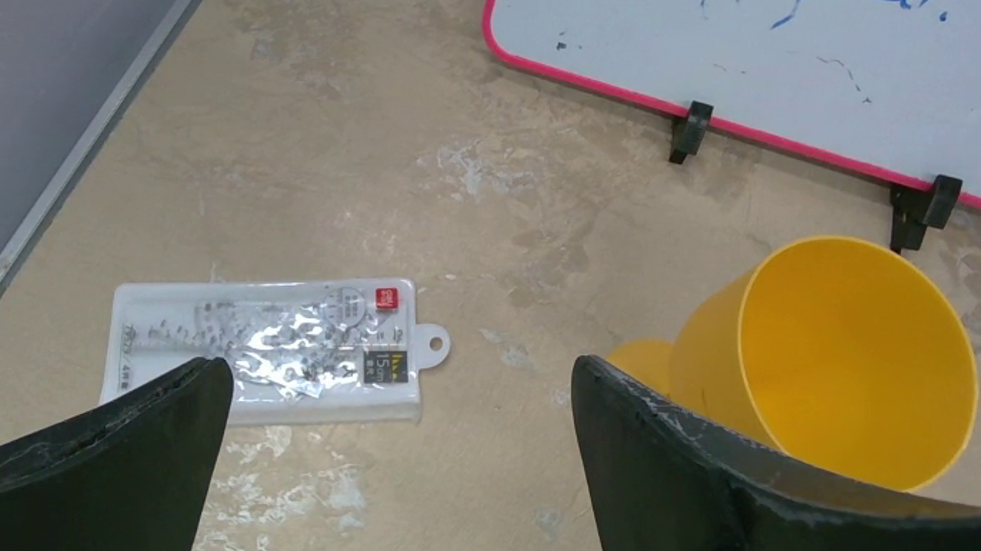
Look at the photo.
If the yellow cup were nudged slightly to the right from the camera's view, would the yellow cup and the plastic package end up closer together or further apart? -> Further apart
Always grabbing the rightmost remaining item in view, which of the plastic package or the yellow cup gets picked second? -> The plastic package
